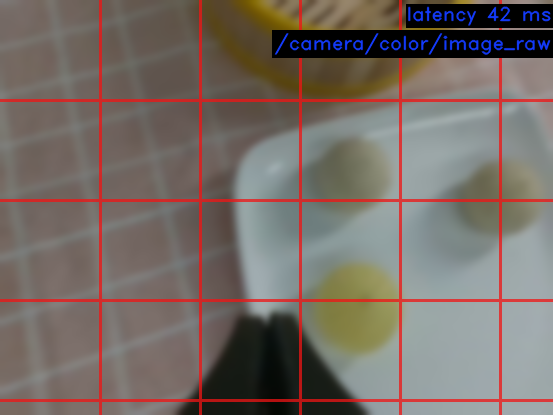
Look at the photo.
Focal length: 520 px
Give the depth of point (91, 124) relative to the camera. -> 38.4 centimetres
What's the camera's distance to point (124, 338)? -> 33.6 centimetres
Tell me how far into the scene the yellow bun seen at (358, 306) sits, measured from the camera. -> 30.6 centimetres
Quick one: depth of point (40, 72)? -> 39.2 centimetres
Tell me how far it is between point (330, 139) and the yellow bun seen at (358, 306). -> 12.9 centimetres
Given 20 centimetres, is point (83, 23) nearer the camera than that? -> no
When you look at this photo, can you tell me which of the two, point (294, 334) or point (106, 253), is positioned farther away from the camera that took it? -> point (106, 253)
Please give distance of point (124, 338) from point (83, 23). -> 24.9 centimetres
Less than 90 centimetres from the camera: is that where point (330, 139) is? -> yes
